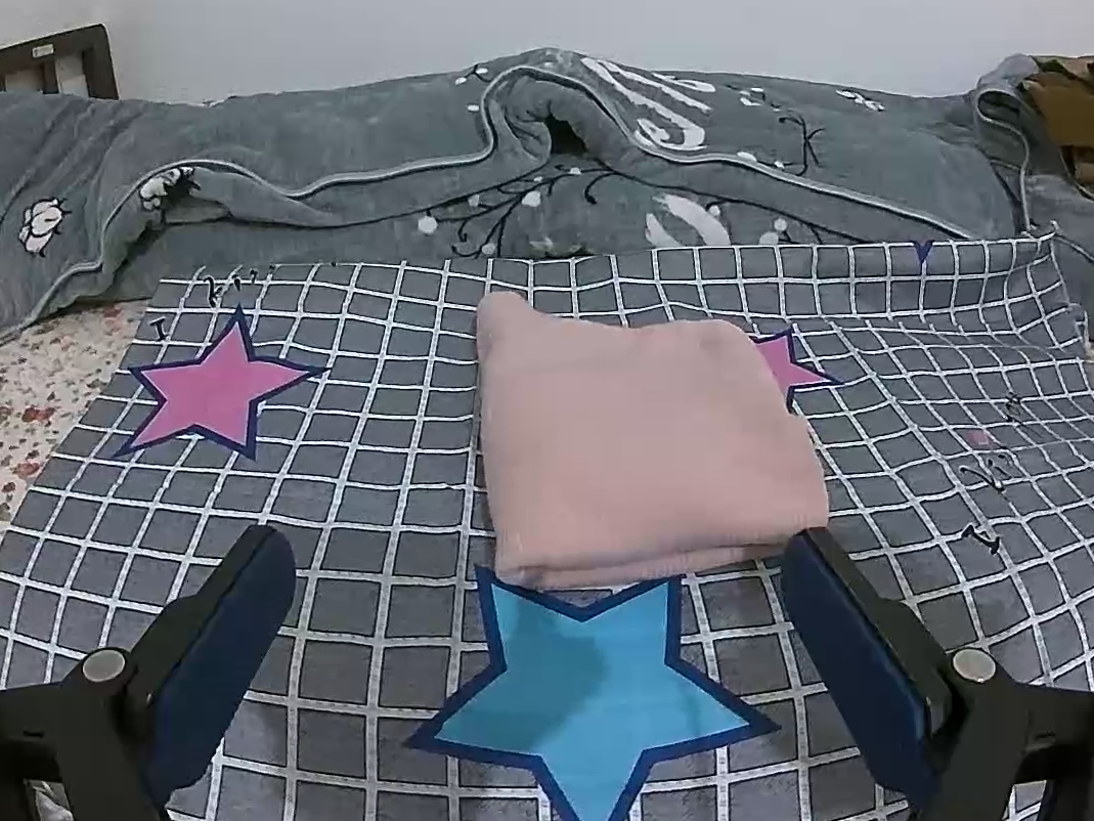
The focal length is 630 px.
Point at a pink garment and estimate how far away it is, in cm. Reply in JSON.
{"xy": [641, 452], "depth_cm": 34.5}
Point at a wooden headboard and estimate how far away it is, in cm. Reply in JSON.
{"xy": [33, 65], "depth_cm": 72.0}
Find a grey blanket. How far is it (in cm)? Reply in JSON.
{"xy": [33, 203], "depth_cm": 56.4}
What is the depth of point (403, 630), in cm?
30.0
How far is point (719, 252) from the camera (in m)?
0.616
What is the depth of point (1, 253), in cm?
53.3
